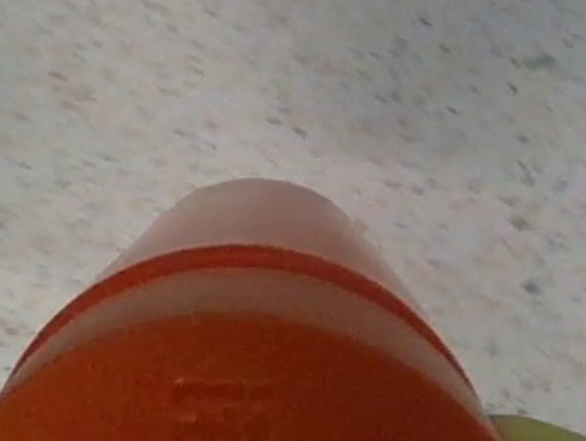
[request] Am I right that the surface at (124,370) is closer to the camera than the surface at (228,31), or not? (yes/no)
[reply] Yes.
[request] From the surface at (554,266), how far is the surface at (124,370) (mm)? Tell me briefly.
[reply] As the crow flies, the surface at (554,266) to the surface at (124,370) is 190 millimeters.
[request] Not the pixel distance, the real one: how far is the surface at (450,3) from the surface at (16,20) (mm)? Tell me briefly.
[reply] The surface at (450,3) and the surface at (16,20) sit about 138 millimeters from each other.
